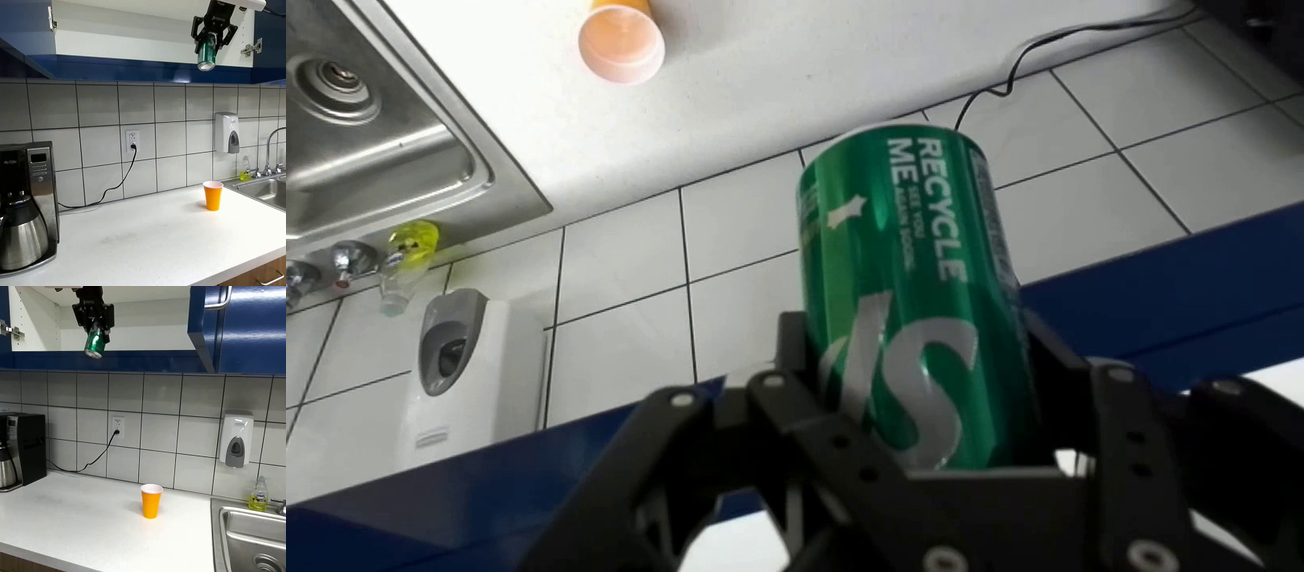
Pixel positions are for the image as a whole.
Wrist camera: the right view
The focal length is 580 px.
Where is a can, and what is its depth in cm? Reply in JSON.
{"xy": [898, 238], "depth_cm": 13.7}
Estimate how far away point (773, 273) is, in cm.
79.2
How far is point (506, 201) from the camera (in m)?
0.891
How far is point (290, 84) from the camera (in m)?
0.835
